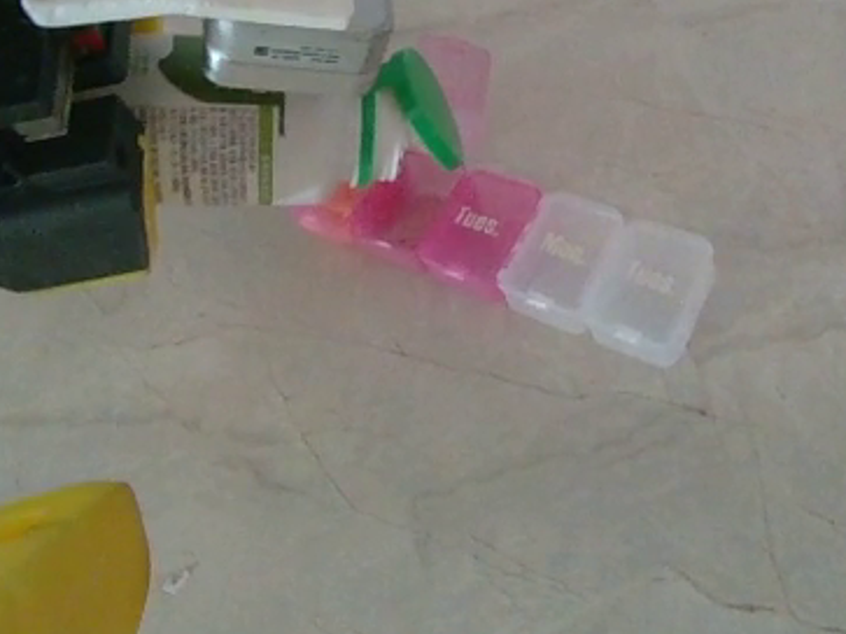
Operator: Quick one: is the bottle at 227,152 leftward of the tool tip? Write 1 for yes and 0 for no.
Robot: 1
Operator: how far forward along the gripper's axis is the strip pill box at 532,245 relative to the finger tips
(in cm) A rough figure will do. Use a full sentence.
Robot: In the gripper's forward direction, the gap from the tips to the strip pill box at 532,245 measures 18 cm.
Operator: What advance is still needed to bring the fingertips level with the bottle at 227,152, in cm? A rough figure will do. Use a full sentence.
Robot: Moving straight along its axis, the tool tip reaches the level of the bottle at 227,152 after 16 cm.
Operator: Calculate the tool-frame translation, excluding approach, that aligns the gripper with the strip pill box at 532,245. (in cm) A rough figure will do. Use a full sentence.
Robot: To center the strip pill box at 532,245 on the tool axis, the gripper moves 1 cm to the right and 7 cm down.
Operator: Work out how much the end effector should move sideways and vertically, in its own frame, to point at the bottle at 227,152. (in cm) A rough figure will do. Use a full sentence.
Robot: The in-plane displacement from the gripper axis to the bottle at 227,152 amounts to 8 cm to the left and 3 cm down.
